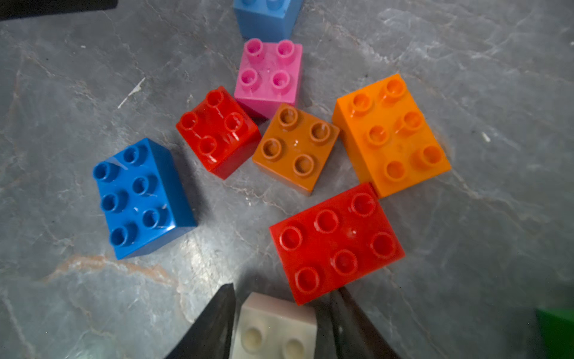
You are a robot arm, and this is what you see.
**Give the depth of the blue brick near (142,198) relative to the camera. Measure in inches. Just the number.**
3.8

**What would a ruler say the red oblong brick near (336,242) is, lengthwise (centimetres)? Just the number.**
4.7

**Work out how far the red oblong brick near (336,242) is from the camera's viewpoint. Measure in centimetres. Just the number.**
8.3

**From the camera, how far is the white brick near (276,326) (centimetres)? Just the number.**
7.8

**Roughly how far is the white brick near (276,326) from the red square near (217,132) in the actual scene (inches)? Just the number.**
3.3

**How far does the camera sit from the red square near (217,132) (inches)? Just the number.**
3.9

